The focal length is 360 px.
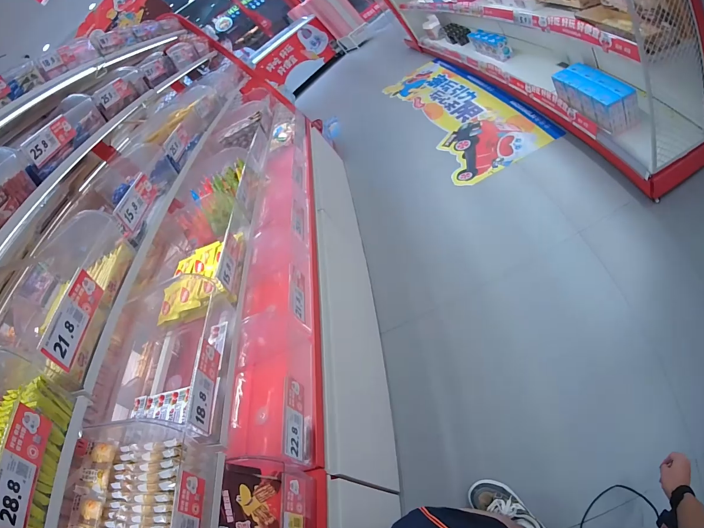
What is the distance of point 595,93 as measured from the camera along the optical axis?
34.35 inches

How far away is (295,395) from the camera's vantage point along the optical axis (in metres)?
0.673

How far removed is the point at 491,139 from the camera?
144.0 centimetres

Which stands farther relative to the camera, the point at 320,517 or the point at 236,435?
the point at 236,435

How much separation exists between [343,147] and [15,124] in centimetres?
183.1

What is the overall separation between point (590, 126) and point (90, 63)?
1630mm

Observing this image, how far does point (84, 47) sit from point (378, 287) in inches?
53.26

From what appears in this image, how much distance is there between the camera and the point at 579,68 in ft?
3.182

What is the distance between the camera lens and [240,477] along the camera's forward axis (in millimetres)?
531

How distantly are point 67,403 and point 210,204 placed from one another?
0.777 metres

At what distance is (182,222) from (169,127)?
1.277 feet

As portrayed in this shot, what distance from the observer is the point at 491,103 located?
5.131 ft

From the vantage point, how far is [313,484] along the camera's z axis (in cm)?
58.1

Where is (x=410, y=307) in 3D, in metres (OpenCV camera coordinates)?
(0.199, 0.145, 1.212)

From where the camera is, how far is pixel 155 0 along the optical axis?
1.497m

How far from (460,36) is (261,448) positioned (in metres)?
2.320

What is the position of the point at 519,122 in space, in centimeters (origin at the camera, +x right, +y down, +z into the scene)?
(75.0, -62.6, 138.0)

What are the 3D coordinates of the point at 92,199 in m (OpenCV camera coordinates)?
(-0.804, -0.231, 0.916)

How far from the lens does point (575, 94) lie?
3.123 ft
